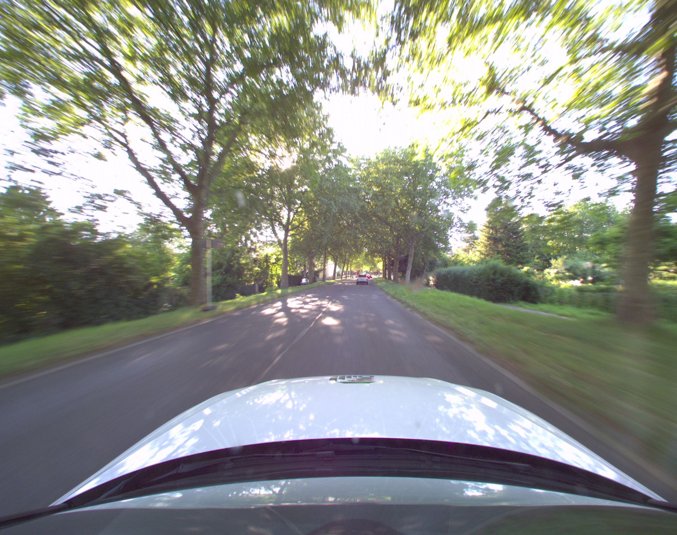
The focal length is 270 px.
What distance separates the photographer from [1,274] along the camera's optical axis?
10.6 m

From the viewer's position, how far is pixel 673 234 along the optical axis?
1550 centimetres

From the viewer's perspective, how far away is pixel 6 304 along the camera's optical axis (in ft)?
35.4

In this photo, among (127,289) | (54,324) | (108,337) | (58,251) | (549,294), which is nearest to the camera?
(108,337)

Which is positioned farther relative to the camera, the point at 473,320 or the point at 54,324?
the point at 54,324

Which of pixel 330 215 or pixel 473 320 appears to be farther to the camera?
pixel 330 215

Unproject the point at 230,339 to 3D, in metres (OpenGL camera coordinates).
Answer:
(-2.55, -1.69, -6.62)

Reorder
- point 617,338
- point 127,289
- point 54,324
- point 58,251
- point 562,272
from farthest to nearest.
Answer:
point 562,272, point 127,289, point 54,324, point 58,251, point 617,338

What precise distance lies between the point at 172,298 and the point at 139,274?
695 cm

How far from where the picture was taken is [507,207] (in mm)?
12822

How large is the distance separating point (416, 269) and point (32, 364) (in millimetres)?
52525

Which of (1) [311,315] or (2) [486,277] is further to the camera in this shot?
(2) [486,277]

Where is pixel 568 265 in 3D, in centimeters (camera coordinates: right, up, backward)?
(2219, 18, -2551)

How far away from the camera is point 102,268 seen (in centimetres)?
1346

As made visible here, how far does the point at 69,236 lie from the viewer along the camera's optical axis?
1205 cm

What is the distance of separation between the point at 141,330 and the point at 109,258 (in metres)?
11.0

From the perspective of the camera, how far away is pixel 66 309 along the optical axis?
12463mm

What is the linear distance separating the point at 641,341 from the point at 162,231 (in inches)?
697

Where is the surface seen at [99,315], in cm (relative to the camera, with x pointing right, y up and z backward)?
(-1144, -231, -1358)

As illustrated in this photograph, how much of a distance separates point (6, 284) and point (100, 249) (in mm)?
3406

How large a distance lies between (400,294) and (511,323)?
35.4 ft

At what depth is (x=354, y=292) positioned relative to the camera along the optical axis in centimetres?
2421

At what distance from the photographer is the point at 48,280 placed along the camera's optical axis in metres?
11.4
